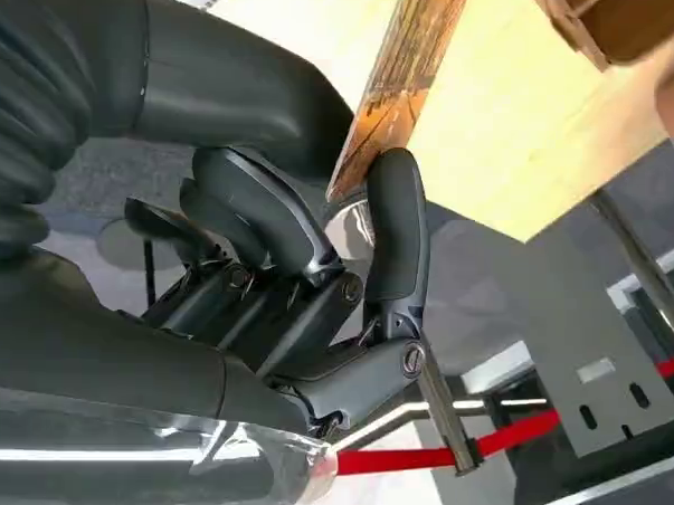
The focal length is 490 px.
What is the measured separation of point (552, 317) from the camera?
0.96 meters

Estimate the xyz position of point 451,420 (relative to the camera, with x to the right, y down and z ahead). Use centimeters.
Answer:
(30.8, 45.3, 127.2)

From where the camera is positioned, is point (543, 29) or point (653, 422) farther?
point (653, 422)

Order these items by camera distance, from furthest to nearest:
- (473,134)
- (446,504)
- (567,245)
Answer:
(446,504)
(567,245)
(473,134)

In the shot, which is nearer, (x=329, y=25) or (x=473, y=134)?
(x=329, y=25)

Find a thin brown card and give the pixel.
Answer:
(401, 79)

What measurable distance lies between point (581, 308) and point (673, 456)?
1.003 feet

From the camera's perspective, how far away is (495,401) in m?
3.54

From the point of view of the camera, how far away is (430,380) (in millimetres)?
1351

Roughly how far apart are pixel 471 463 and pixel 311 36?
1181mm

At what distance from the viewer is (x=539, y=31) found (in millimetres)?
328

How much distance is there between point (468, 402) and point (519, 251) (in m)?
2.73

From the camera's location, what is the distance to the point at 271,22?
27.9 centimetres

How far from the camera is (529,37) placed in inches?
13.00

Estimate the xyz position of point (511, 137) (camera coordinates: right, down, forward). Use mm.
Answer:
(153, -100, 413)

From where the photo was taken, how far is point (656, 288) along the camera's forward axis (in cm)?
113.6

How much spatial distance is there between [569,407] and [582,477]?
0.12 m

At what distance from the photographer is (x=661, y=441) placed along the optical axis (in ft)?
2.47
